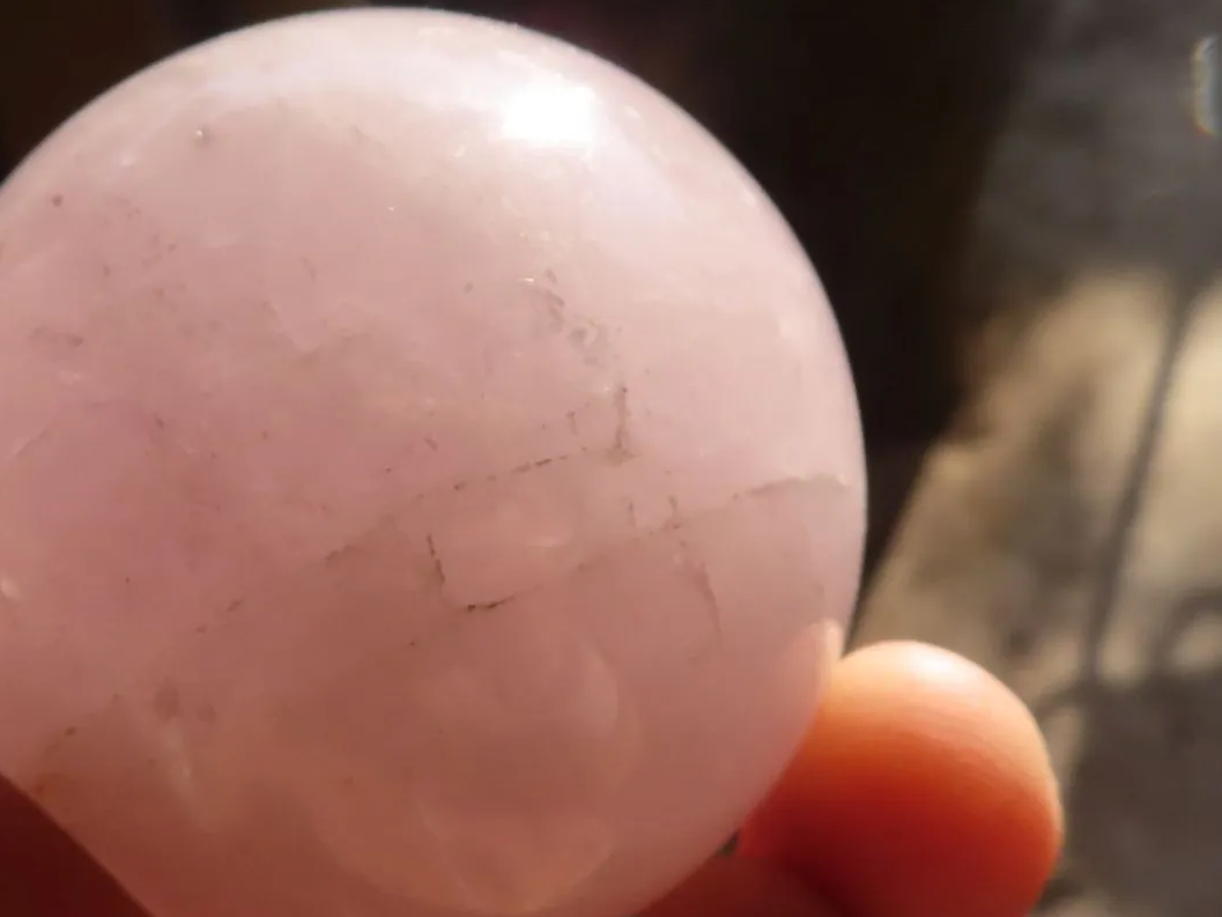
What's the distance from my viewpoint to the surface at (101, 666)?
5.2 inches.
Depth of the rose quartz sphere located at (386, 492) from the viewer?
5.1 inches.
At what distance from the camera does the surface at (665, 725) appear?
5.3 inches.
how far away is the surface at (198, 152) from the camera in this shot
5.4 inches.
